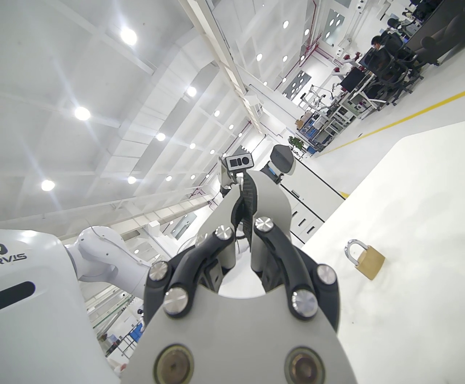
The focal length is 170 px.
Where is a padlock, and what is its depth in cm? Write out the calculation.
Location: (370, 262)
Edge pixels: (355, 266), (371, 246)
Apparent size = √((371 − 355)² + (266 − 246)²) = 26 px
Actual size ≈ 4.3 cm
Distance = focal length × actual size ÷ apparent size = 170 × 4.3 ÷ 26 = 28.1 cm
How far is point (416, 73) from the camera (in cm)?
300.9
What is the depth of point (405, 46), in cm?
279.4
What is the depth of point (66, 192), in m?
2.999
